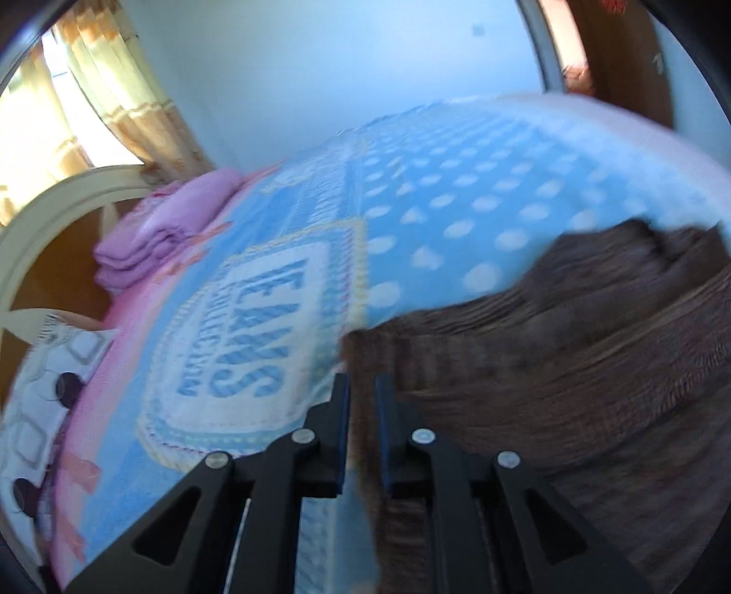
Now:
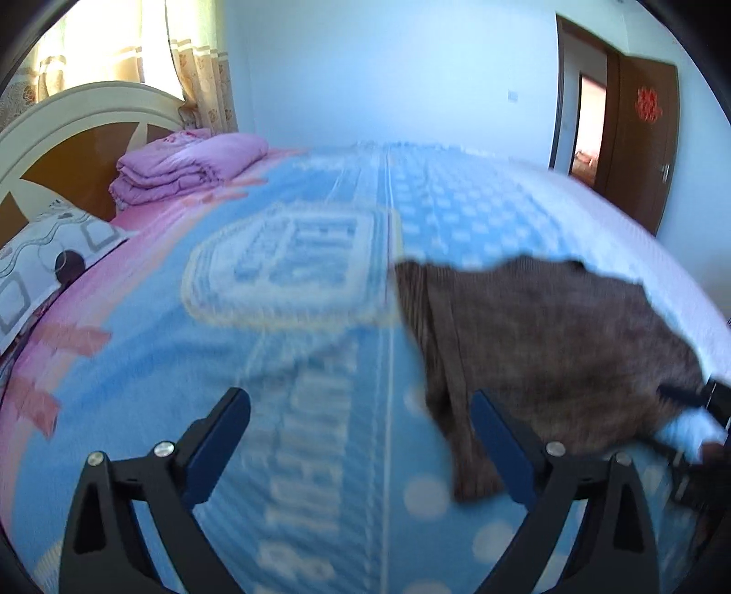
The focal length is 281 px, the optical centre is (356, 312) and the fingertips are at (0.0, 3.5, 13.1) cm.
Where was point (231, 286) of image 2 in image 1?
[176, 406]
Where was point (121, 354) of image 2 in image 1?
[107, 498]
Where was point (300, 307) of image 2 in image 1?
[232, 435]
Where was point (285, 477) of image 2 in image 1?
out of view
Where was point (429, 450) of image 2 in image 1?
out of view
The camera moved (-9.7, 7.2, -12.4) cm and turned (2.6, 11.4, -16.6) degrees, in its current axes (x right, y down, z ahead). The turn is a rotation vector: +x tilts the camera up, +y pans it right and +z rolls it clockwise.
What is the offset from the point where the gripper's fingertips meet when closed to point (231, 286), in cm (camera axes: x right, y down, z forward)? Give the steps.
In image 1: (176, 406)
Lens distortion: too large to triangulate
Depth by eye ≈ 31.0 cm
Right of the camera ≈ -15.0 cm
Down from the camera ≈ -3.1 cm
From the fingertips = (right, down, depth) − fingertips = (-15.0, -3.1, 31.0) − (0.0, 3.5, 13.1) = (-15.0, -6.6, 17.9) cm
Between the fingers? no
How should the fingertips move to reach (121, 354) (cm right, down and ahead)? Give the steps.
In image 1: (107, 498)
Lens distortion: too large to triangulate
Depth by eye ≈ 21.8 cm
Right of the camera ≈ -25.0 cm
Down from the camera ≈ 4.5 cm
From the fingertips = (right, down, depth) − fingertips = (-25.0, 4.5, 21.8) − (0.0, 3.5, 13.1) = (-25.0, 1.0, 8.7) cm
Between the fingers? no
